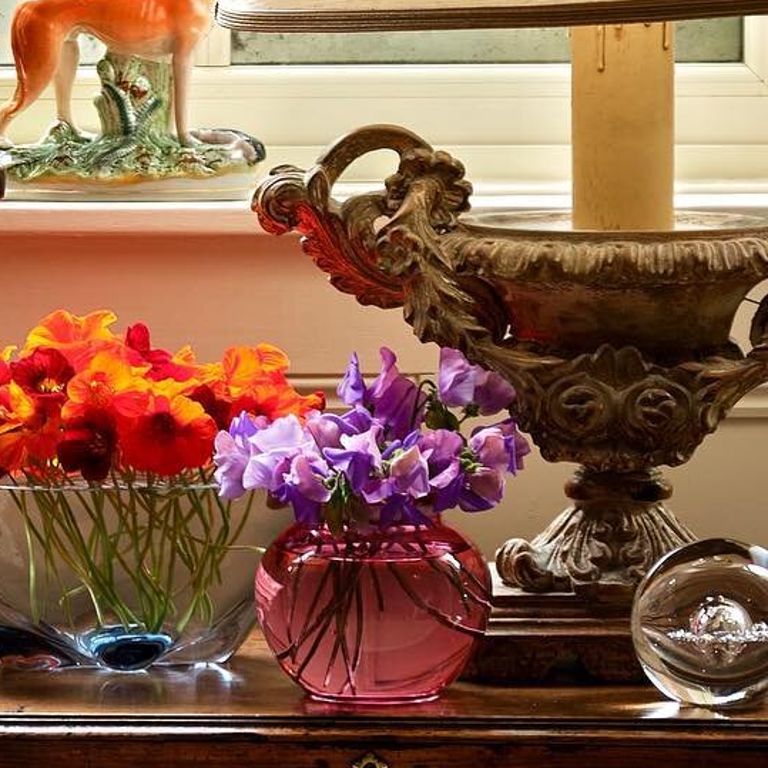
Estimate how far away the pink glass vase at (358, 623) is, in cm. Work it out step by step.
Edges: (254, 603), (492, 603)
Physical span ~ 13.7 cm
Span in pixels = 492 - 254 = 238 px
Focal length ~ 6050 px
Distance from the camera = focal length * physical span / span in pixels = 6050 * 13.7 / 238 = 348.3 cm
